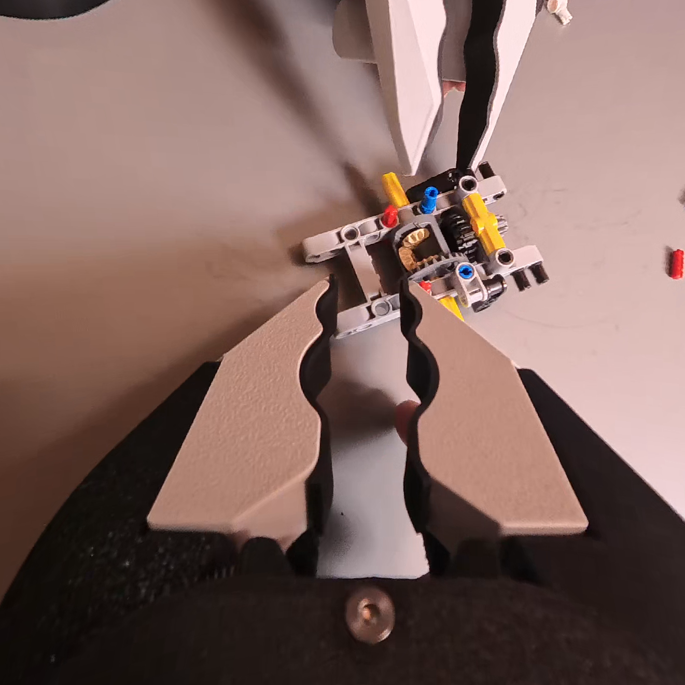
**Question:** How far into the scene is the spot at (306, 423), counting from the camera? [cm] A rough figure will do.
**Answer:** around 8 cm

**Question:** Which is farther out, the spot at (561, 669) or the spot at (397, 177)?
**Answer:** the spot at (397, 177)

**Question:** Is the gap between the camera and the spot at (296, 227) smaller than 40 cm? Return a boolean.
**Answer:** true

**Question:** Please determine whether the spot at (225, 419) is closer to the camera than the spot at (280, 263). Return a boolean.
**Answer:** true

